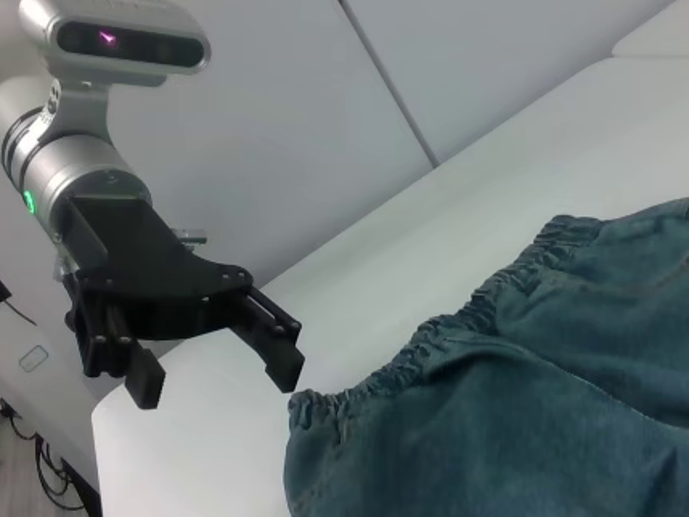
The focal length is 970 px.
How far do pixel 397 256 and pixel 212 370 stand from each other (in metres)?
0.183

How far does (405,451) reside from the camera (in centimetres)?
51.7

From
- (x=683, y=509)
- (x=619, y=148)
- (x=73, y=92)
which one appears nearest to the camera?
(x=683, y=509)

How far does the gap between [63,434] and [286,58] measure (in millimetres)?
1046

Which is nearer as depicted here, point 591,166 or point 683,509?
point 683,509

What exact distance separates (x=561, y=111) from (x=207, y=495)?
1.611 ft

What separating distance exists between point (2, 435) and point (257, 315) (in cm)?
306.9

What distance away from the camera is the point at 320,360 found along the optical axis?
28.46 inches

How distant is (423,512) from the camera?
47.4 centimetres

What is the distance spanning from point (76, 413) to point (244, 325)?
1303 mm

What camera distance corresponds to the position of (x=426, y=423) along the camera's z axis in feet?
1.740

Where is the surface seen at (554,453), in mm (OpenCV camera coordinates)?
(100, 93, 463)

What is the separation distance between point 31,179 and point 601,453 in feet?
1.123

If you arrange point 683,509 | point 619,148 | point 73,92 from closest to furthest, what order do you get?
point 683,509
point 73,92
point 619,148

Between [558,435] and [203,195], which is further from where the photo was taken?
[203,195]

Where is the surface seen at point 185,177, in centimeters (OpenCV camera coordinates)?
(-14.7, -7.5, 90.2)

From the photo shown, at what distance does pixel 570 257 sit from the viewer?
2.010 ft

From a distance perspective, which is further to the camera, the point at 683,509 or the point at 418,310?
the point at 418,310

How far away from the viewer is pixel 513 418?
49.8 centimetres

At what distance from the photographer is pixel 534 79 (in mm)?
989

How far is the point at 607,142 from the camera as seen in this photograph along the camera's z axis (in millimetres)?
784

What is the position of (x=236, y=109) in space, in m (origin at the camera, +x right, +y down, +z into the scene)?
(-0.100, -0.138, 0.900)

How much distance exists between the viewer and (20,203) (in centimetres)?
87.3
